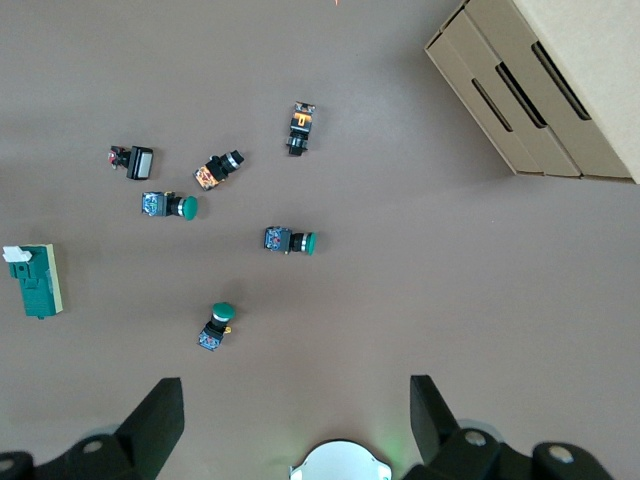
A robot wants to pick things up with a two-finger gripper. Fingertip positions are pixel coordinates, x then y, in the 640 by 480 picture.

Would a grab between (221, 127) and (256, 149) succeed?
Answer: No

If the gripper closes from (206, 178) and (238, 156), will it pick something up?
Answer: No

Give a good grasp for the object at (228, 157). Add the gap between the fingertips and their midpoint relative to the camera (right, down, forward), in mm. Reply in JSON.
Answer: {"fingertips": [[209, 153], [233, 181]], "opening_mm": 57, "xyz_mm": [-159, -117, 610]}

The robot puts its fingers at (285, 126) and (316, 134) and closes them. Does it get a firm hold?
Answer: Yes

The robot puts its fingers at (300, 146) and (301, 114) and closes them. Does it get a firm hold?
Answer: No

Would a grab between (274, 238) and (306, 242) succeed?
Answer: No

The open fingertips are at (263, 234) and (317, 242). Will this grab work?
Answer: Yes

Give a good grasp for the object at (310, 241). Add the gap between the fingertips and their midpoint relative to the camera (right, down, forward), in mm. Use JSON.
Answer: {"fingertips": [[287, 255], [293, 221]], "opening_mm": 56, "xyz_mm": [-52, -5, 631]}

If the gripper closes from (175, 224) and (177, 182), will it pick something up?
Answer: Yes

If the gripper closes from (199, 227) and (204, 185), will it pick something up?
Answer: No

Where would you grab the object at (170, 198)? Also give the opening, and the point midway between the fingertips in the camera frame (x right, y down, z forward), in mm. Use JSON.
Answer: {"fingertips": [[172, 220], [173, 186]], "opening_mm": 55, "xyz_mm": [-241, -61, 622]}

